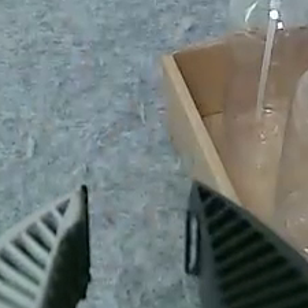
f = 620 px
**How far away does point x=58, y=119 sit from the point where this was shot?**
That's 0.407 m.

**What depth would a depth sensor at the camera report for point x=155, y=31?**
Approximately 0.456 m.

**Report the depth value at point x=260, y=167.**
The camera is 0.341 m from point x=260, y=167.

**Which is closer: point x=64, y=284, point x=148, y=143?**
Looks like point x=64, y=284.

